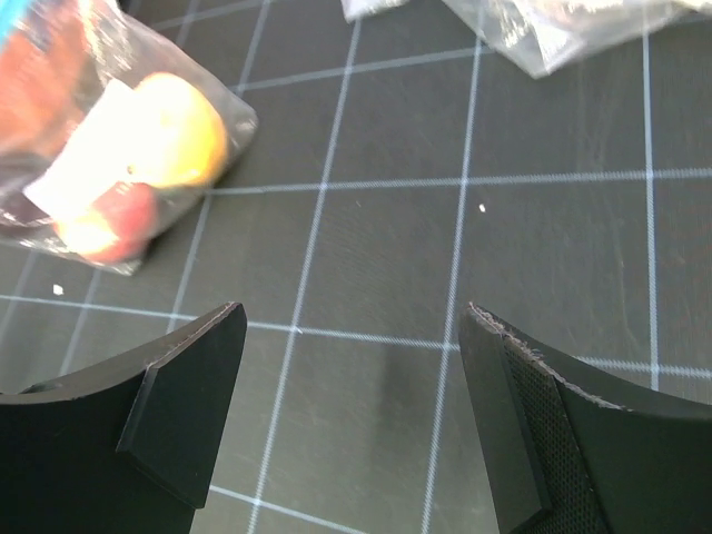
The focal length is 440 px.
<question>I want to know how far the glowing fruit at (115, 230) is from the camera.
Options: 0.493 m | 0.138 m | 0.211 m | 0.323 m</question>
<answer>0.323 m</answer>
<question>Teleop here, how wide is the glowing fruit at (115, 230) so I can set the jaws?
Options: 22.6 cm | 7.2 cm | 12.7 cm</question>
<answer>7.2 cm</answer>
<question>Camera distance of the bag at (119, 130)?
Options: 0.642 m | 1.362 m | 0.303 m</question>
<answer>0.303 m</answer>
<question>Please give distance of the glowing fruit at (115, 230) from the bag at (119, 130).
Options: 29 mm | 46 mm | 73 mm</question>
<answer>73 mm</answer>
